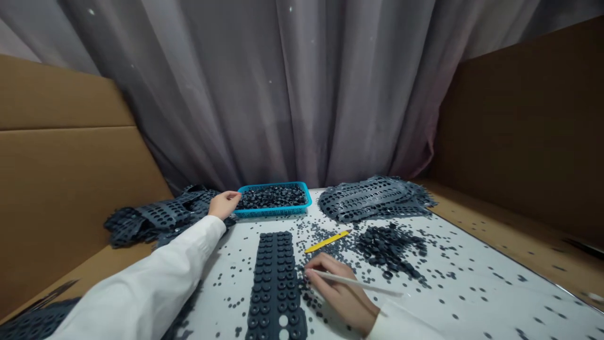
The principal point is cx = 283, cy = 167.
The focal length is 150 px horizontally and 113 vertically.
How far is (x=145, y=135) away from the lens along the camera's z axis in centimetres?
55.6

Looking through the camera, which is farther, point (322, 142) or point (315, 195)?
point (315, 195)

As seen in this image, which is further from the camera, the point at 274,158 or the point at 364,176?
the point at 364,176

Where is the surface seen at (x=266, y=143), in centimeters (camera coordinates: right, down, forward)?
(-6.4, -11.7, 54.9)

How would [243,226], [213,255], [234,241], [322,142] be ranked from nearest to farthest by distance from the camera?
[213,255]
[234,241]
[243,226]
[322,142]

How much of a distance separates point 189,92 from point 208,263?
2.021 feet

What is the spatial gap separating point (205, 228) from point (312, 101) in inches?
20.62

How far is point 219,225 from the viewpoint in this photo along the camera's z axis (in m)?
0.315

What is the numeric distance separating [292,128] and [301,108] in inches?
3.37

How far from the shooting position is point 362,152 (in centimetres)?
58.1

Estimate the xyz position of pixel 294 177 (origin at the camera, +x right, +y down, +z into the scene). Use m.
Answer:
(0.044, 0.060, 0.628)

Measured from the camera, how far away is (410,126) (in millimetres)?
532

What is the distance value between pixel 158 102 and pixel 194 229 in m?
0.541

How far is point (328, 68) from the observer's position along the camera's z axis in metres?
0.455

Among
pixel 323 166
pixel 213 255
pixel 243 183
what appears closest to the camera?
pixel 213 255

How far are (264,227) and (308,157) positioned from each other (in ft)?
1.165

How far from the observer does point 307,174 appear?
61.9 cm

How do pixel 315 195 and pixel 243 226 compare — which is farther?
pixel 315 195

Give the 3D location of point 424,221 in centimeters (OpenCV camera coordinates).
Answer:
(40.3, 20.7, 42.2)

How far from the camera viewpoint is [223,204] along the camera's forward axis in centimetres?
36.8

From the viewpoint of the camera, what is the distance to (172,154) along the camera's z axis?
1.997 feet

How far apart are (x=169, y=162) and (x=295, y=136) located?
55.6 cm

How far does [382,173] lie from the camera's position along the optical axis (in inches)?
24.98
